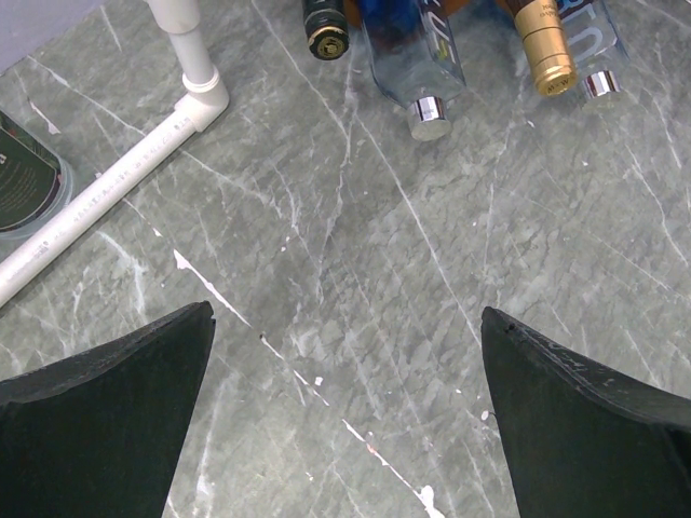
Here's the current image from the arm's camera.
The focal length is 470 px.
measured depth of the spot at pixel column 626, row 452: 6.6 cm.
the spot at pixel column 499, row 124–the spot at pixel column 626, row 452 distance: 45.1 cm.
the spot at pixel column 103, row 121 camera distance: 47.0 cm.
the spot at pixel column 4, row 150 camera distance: 34.9 cm.
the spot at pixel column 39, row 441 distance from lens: 7.3 cm.
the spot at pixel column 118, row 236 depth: 43.4 cm.
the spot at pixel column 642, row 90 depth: 48.2 cm.
